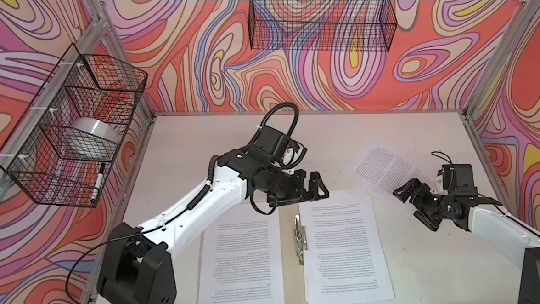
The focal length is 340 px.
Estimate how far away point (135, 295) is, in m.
0.439
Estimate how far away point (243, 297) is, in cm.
82.7
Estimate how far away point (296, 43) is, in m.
1.080
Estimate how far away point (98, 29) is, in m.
0.928
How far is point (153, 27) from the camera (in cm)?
101.0
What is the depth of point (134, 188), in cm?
102.8
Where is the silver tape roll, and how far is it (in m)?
(89, 138), 0.711 m
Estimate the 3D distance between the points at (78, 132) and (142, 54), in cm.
45.5
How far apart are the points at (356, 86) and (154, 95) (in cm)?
72.3
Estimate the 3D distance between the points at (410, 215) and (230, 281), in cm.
53.1
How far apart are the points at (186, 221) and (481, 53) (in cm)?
107.4
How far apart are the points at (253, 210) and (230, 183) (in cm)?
13.8
